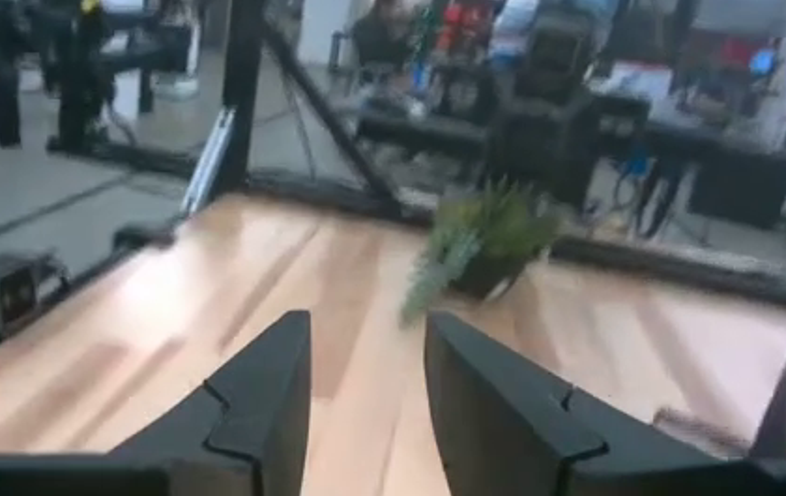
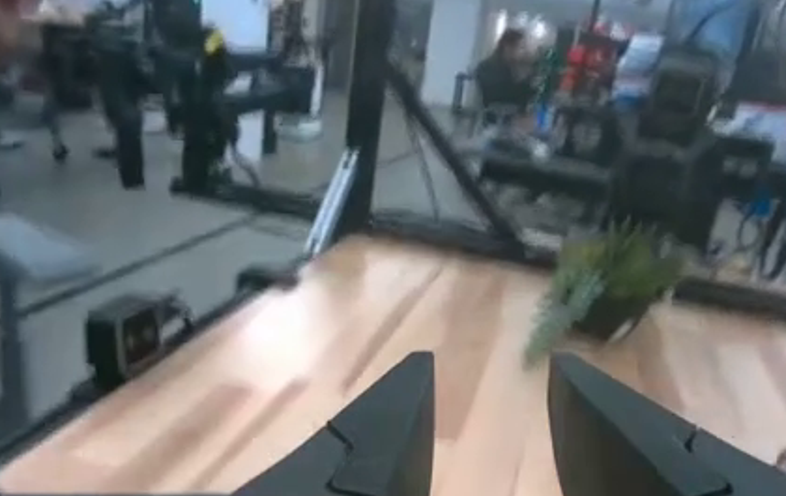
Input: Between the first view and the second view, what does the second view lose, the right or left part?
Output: Right.
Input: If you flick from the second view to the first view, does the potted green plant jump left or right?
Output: Left.
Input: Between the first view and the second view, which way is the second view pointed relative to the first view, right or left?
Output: Left.
